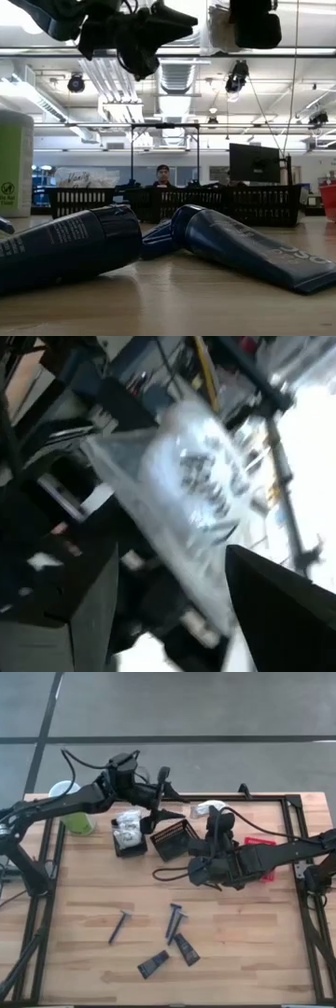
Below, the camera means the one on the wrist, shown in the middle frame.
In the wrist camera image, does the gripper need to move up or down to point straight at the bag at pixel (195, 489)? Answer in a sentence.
In the wrist camera frame, the gripper points at the bag at pixel (195, 489) by going up.
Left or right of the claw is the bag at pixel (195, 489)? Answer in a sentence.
Relative to the end effector, the bag at pixel (195, 489) falls on the right.
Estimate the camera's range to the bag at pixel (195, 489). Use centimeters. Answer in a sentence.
As far as I can tell, the bag at pixel (195, 489) is 13.0 centimeters from the camera.
